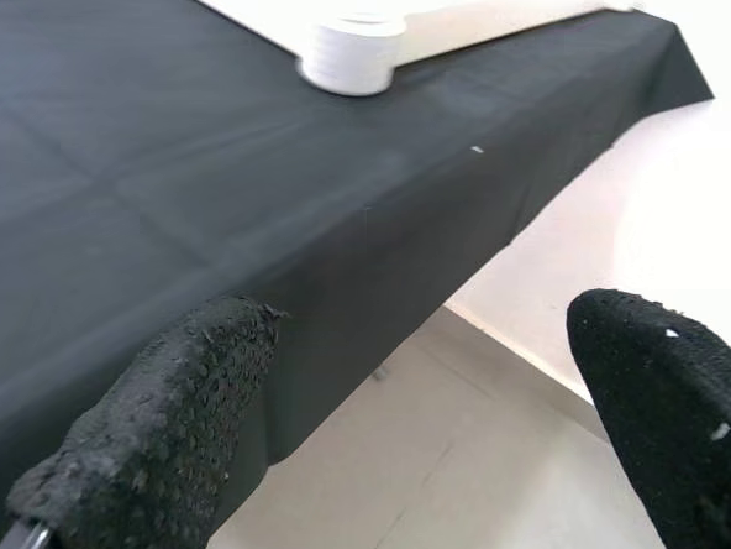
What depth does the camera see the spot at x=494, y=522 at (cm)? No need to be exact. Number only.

81

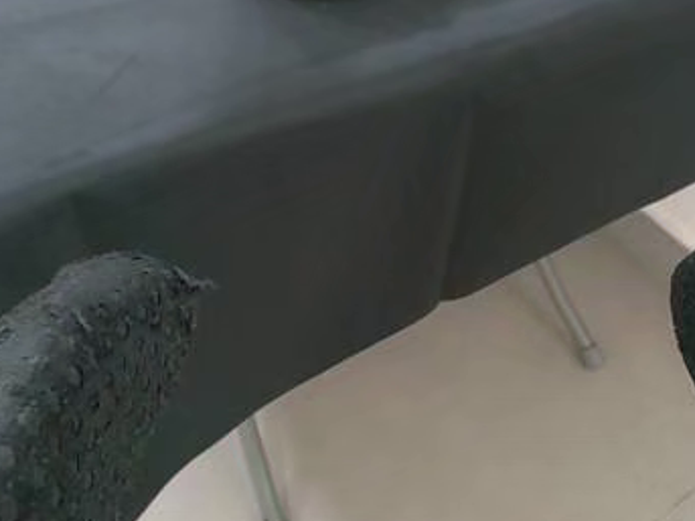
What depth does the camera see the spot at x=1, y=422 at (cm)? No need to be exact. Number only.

6

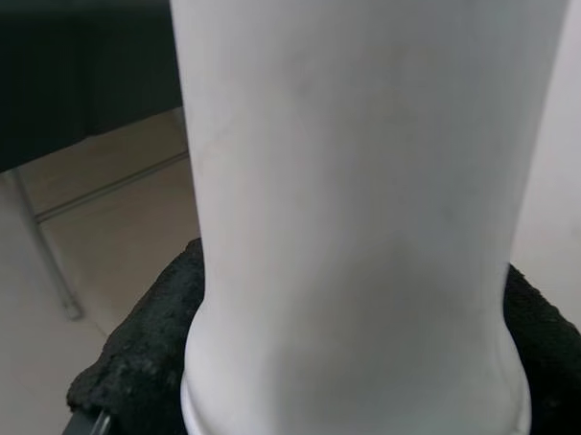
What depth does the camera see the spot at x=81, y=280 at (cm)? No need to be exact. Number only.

81

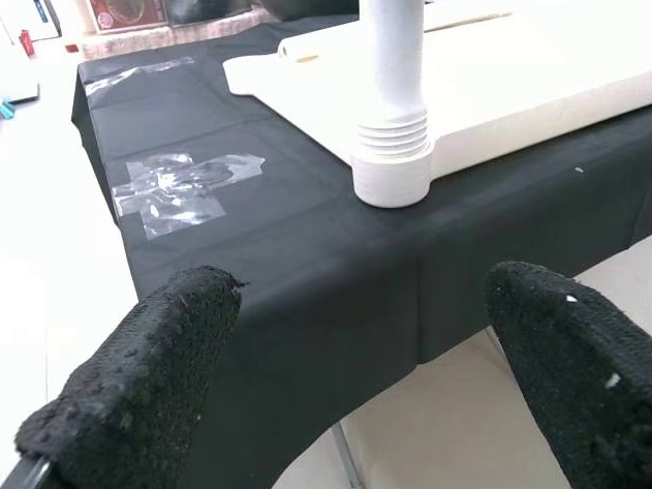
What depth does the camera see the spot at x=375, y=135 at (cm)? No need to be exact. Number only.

27

